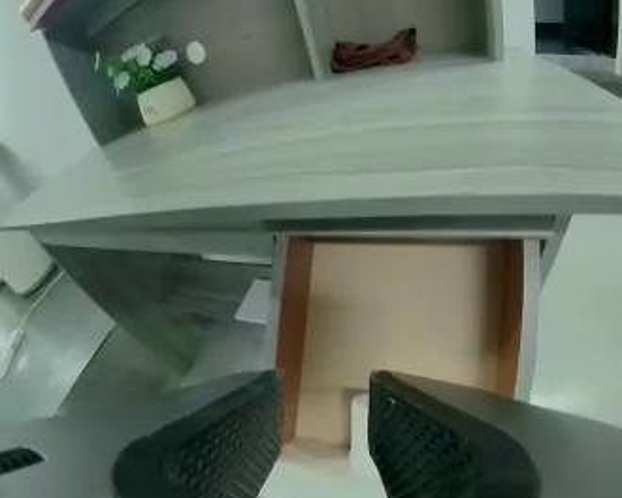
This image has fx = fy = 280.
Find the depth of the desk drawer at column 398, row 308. 0.222m.
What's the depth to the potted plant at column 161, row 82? Approximately 0.497m.
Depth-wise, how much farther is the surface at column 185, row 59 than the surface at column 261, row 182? Approximately 0.359m.
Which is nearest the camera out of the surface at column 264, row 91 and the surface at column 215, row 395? The surface at column 215, row 395.
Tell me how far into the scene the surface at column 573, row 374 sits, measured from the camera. The surface at column 573, row 374 sits about 0.547m away.
